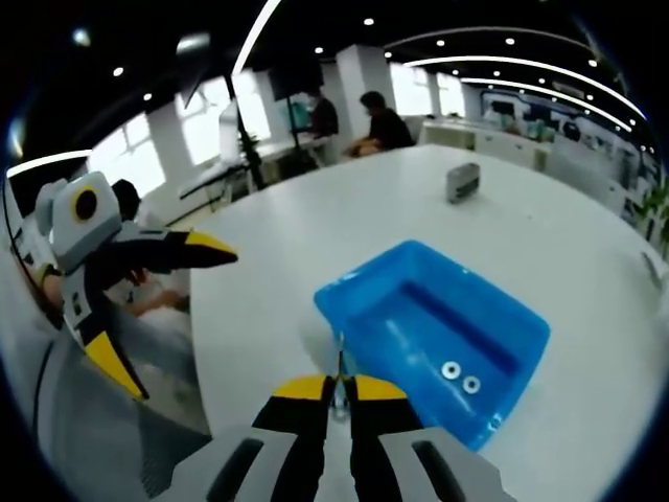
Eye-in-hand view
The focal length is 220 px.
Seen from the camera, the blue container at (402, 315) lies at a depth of 21.2 centimetres.
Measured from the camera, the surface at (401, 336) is 19.4 centimetres away.
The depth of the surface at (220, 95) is 253.7 centimetres.
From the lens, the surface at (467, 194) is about 39.3 centimetres away.
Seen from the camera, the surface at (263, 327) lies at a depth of 23.2 centimetres.
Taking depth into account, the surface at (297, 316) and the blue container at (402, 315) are 11.3 centimetres apart.
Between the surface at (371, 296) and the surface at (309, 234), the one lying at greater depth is the surface at (309, 234).
